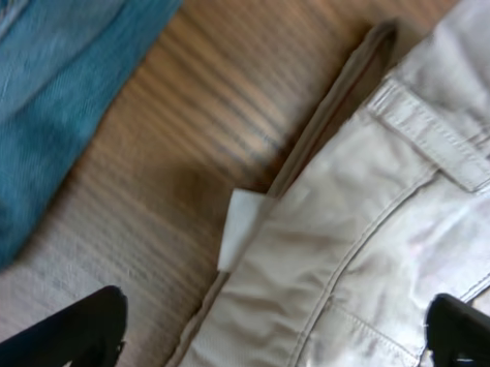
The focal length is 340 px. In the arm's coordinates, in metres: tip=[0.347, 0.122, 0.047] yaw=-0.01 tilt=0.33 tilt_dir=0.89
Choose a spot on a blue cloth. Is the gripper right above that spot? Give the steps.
Blue cloth: at (44, 56)
Where the gripper would land: (253, 246)
Offset right in the picture ≈ -0.065 m
Offset up in the picture ≈ 0.069 m
Picture right, in the arm's axes = (cos(yaw), sin(yaw)) = (cos(-0.01), sin(-0.01)) = (1.000, -0.010)
Picture up, in the arm's axes = (-sin(yaw), cos(yaw)) = (0.010, 1.000)
Move = offset right × picture right + offset up × picture up = -0.065 × (1.000, -0.010) + 0.069 × (0.010, 1.000) = (-0.064, 0.070) m
New position = tip + move = (0.347, 0.122) + (-0.064, 0.070) = (0.283, 0.192) m
Length of the move = √((-0.064)² + 0.070²) = 0.095 m
Lined up (within 0.02 m)? 0.095 ≥ 0.02, so no
